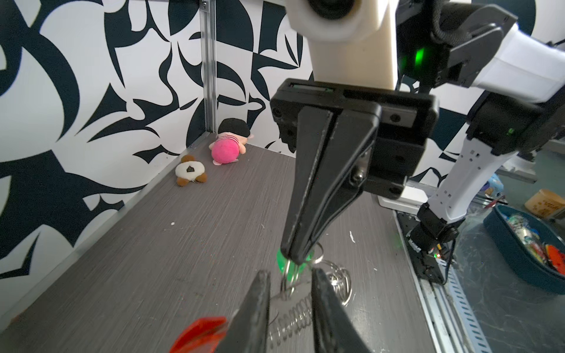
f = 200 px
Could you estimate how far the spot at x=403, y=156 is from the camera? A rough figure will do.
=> 124 millimeters
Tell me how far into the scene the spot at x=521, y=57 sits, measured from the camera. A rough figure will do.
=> 206 millimeters
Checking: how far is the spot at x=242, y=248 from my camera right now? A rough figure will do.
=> 459 millimeters
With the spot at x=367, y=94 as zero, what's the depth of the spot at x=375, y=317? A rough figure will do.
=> 294 millimeters
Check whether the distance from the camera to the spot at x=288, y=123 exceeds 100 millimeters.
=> yes
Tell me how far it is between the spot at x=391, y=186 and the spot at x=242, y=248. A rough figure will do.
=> 403 millimeters
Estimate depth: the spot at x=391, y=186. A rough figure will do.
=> 137 millimeters
